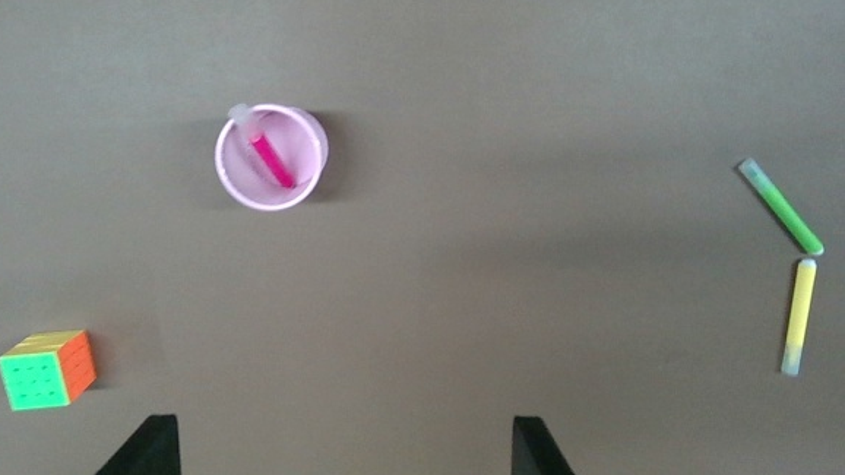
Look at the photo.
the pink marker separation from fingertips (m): 0.353
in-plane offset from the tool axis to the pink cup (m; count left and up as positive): [+0.103, +0.069]
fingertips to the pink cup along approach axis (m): 0.363
